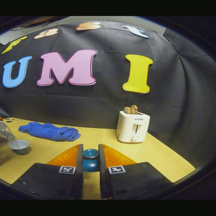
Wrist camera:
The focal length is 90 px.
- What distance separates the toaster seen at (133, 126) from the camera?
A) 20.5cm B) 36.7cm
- B
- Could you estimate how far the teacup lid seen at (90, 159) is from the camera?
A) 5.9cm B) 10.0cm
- B
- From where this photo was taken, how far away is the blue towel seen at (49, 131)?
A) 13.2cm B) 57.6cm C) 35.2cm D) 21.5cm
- C
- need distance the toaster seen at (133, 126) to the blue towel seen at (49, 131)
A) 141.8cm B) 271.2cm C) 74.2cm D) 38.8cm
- D
